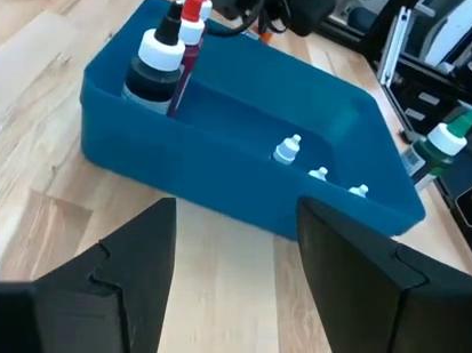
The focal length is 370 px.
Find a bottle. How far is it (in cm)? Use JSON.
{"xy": [153, 72], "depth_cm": 23.2}
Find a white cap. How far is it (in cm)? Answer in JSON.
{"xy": [450, 143], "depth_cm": 31.5}
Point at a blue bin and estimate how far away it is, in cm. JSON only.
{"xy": [261, 97], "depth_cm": 41.0}
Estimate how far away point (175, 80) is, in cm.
24.3
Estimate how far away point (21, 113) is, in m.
0.277
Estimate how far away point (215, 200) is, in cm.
27.2
